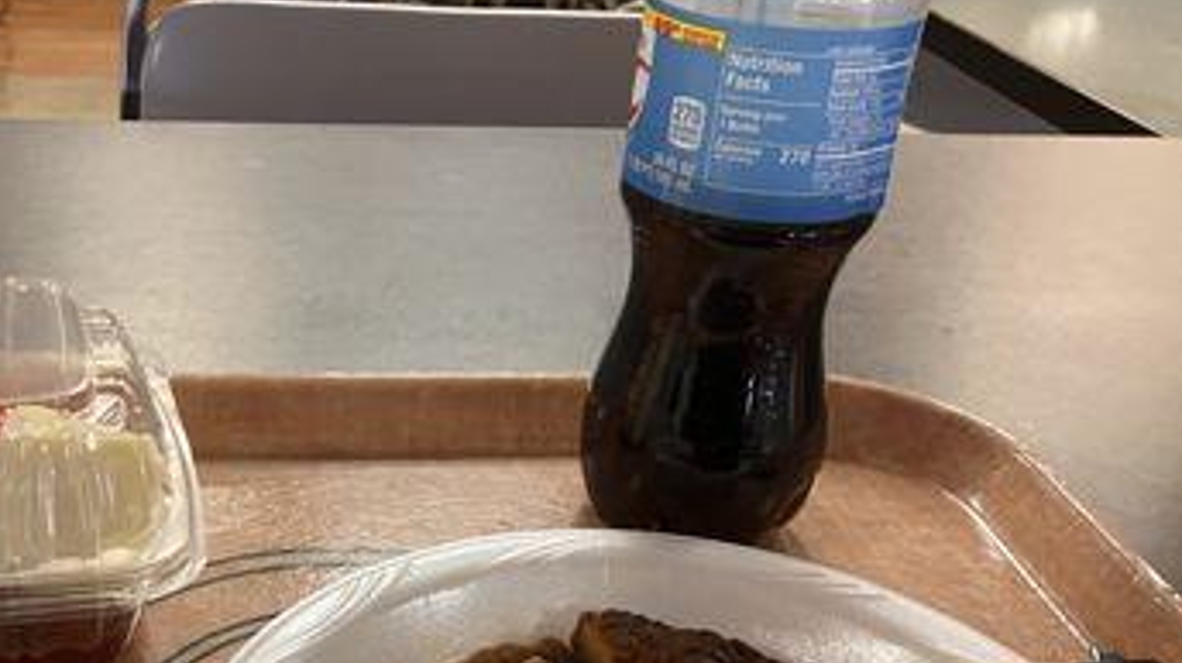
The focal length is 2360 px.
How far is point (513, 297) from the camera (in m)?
1.314
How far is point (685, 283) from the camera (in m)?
0.989
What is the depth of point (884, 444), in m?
1.136
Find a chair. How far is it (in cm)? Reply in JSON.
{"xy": [376, 39], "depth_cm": 161.8}
